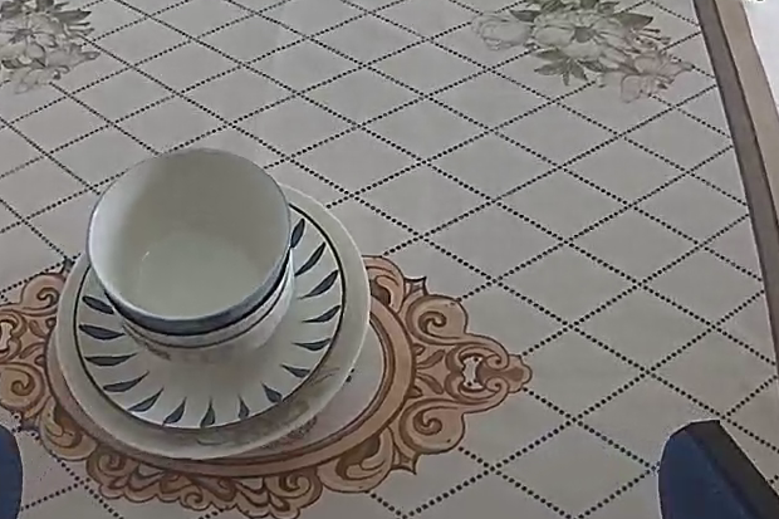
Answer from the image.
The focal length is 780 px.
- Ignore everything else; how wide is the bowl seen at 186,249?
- 11.4 centimetres
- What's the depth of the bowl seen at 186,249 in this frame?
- 43.3 centimetres
